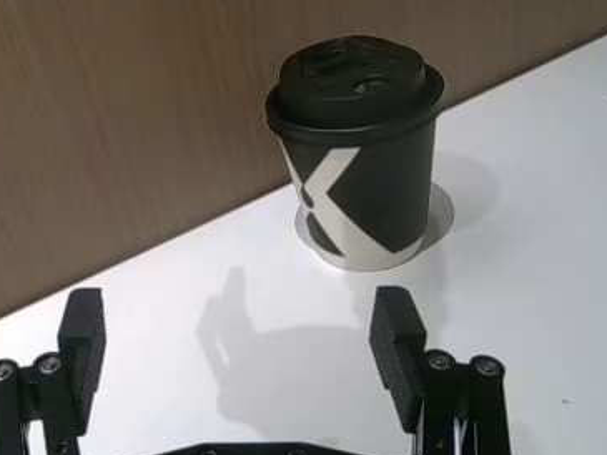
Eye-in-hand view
The range from the camera to the point at (591, 437) is 27.1 cm.
The actual distance between the point at (220, 150) and the point at (130, 200) is close to 6.5 cm.
The camera is separated from the point at (20, 176) by 34.3 cm.
